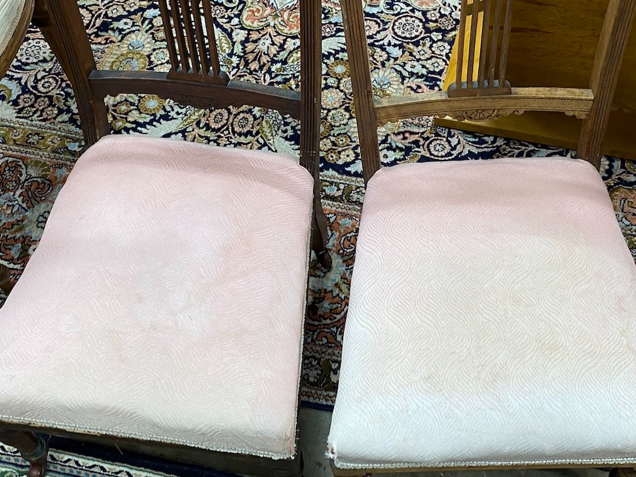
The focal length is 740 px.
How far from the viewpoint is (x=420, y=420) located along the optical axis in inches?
39.5

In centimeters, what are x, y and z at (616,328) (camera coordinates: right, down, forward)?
(43, 13, 103)

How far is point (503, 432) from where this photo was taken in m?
0.99

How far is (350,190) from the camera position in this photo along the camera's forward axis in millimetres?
1731

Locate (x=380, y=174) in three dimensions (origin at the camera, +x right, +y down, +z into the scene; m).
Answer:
(0.11, -0.11, 1.24)

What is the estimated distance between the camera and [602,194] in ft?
3.87

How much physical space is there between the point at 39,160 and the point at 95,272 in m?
0.80

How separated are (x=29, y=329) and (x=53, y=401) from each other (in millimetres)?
113

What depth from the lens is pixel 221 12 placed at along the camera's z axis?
2.07 m

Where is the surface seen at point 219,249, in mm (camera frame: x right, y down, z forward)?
(-150, 16, 1159)

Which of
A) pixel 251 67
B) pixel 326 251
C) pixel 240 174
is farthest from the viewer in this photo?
pixel 251 67

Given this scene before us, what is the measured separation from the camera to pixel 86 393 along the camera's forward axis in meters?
1.07

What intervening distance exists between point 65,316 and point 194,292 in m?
0.18

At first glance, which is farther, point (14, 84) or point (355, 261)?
point (14, 84)

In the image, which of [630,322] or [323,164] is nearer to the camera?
[630,322]

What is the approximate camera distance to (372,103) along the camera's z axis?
1156 millimetres

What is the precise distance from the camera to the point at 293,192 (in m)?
1.23

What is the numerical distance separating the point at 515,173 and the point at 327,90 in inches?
31.5

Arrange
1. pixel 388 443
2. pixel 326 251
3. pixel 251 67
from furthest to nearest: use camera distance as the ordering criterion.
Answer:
pixel 251 67
pixel 326 251
pixel 388 443

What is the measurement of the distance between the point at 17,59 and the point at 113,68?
26 cm

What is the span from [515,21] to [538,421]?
840 mm

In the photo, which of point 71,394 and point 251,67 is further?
point 251,67

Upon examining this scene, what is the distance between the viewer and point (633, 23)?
139 cm
